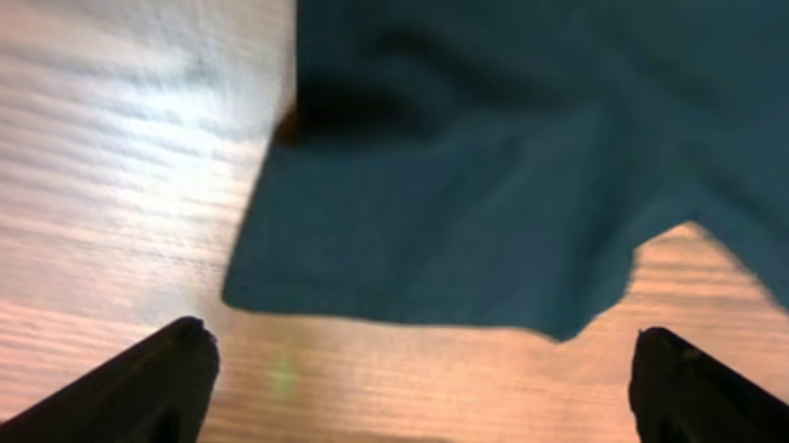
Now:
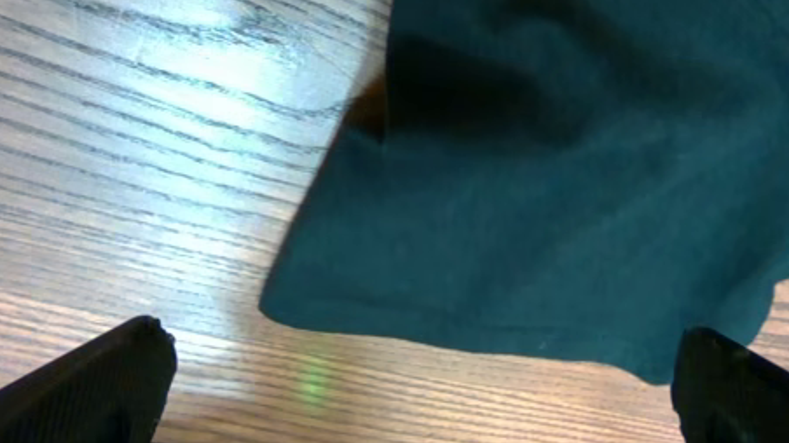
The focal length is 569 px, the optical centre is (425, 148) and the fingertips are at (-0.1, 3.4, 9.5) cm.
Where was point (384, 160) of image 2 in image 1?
[306, 167]
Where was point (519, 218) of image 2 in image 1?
[419, 204]
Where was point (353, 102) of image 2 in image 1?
[278, 124]
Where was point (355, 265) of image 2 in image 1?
[296, 256]
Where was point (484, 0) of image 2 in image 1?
[361, 42]
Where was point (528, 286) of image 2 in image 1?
[439, 261]
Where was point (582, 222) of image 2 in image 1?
[469, 203]
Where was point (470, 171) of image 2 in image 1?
[373, 170]
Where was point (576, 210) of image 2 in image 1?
[462, 193]
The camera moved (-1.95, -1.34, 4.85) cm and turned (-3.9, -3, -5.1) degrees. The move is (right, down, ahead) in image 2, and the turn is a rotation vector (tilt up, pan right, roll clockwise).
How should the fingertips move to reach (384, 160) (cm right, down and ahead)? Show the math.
Same point in image 1: (306, 167)
Lens distortion: small
With the camera's turn undone = (306, 167) rotated by (3.9, 3, 5.1) degrees = (337, 119)
Disparity in x = 337 − 384 = -47 px
Pixels from centre = 337 − 425 = -88 px
Depth = (focal length × move right − pixels from centre × move ahead) / disparity = (569 × (-1.95) − (-88) × 4.85) / (-47) = (-1109.55 − (-426.8)) / (-47) = -682.75 / (-47) = 14.5 cm
Right of the camera = (x − centre x) × depth / focal length = (384 − 425) × 14.5 / 569 = -1.0 cm
Down from the camera = (y − centre y) × depth / focal length = (160 − 148) × 14.5 / 569 = 0.3 cm
Offset = (right, down, depth) − fingertips = (-1.0, 0.3, 14.5) − (-0.1, 3.4, 9.5) = (-0.9, -3.1, 5.0) cm
Is that point where the fingertips would close? no
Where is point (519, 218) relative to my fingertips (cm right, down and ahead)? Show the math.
Same point in image 1: (419, 204)
Lens distortion: small
With the camera's turn undone = (419, 204) rotated by (3.9, 3, 5.1) degrees = (446, 166)
Disparity in x = 446 − 519 = -73 px
Pixels from centre = 446 − 425 = 21 px
Depth = (focal length × move right − pixels from centre × move ahead) / disparity = (569 × (-1.95) − 21 × 4.85) / (-73) = (-1109.55 − 101.85) / (-73) = -1211.4 / (-73) = 16.6 cm
Right of the camera = (x − centre x) × depth / focal length = (519 − 425) × 16.6 / 569 = 2.7 cm
Down from the camera = (y − centre y) × depth / focal length = (218 − 148) × 16.6 / 569 = 2.0 cm
Offset = (right, down, depth) − fingertips = (2.7, 2.0, 16.6) − (-0.1, 3.4, 9.5) = (2.8, -1.4, 7.1) cm
Is that point where the fingertips would close? no
